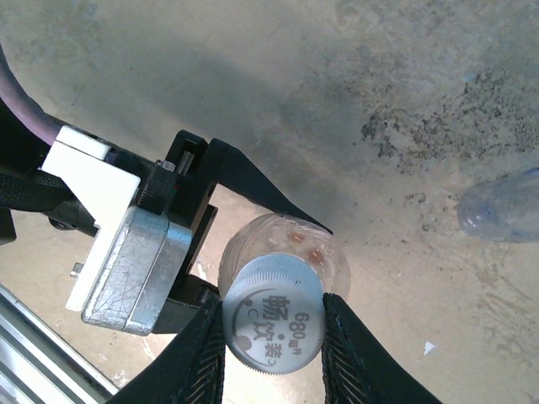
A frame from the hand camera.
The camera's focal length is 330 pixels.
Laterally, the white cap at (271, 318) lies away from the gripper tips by 0.1 cm to the left.
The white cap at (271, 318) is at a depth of 8.9 cm.
